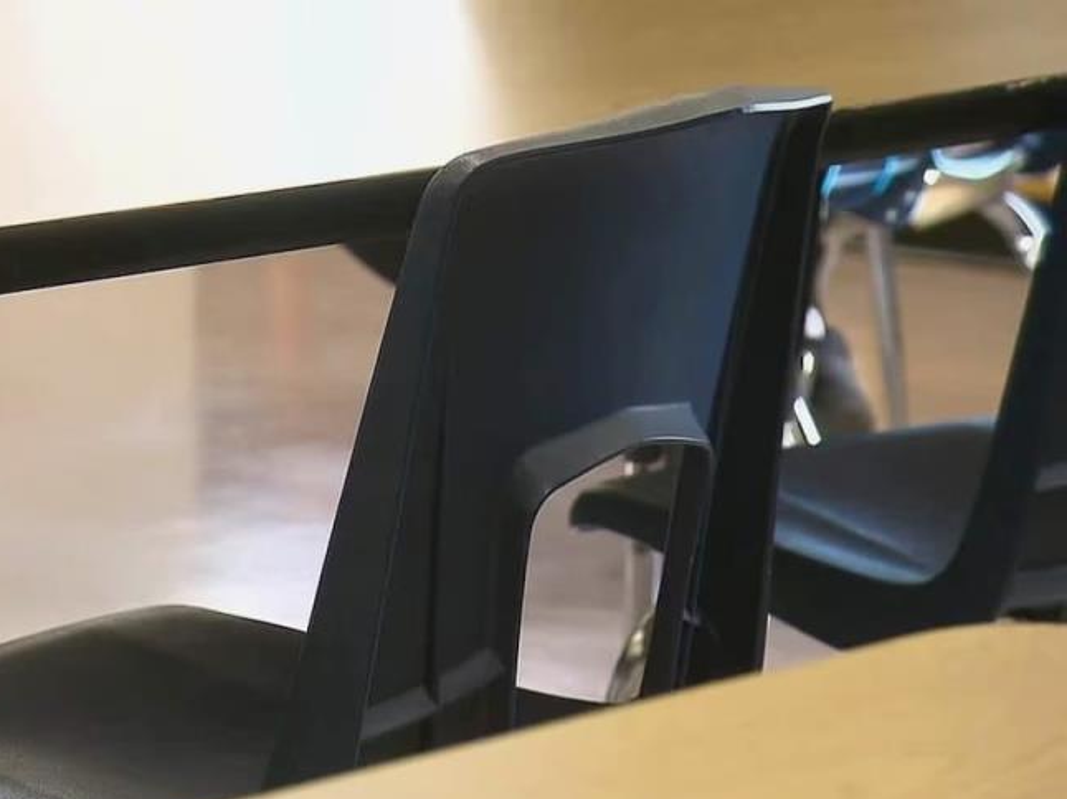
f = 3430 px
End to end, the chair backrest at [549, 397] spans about 1.3 ft.
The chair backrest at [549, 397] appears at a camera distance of 5.6 ft.
